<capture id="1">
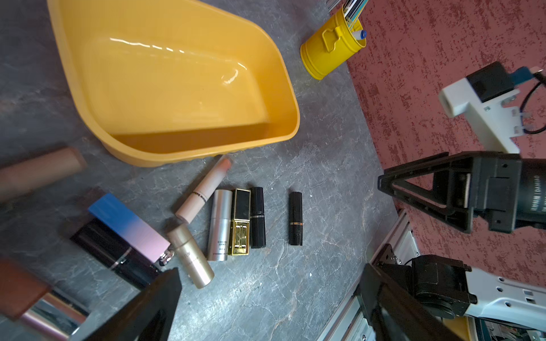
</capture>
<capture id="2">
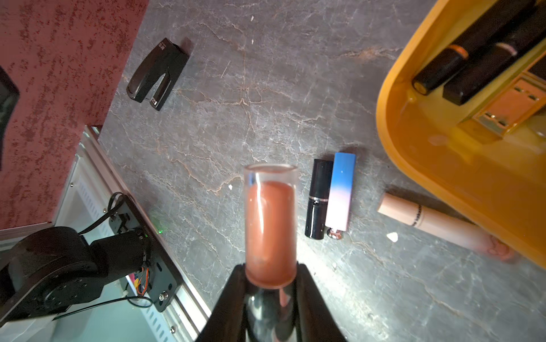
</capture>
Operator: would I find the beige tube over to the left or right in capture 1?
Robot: left
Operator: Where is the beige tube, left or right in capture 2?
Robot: right
